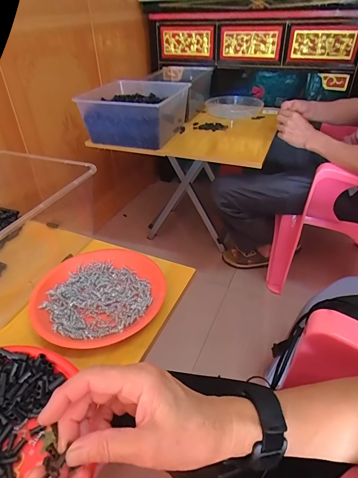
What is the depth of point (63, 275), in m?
0.470
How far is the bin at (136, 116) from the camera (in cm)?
105.7
